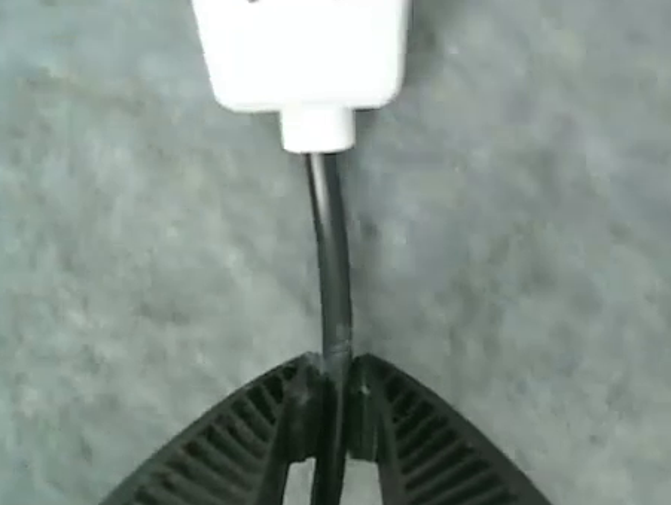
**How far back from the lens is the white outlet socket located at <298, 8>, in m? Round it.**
0.09 m.

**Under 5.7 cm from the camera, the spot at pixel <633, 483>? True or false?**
False.

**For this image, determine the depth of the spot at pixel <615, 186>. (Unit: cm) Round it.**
11 cm.

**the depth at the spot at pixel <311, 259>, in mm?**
123 mm.

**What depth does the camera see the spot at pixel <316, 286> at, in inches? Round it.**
5 in.

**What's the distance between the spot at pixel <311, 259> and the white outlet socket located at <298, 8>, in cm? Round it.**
5 cm.

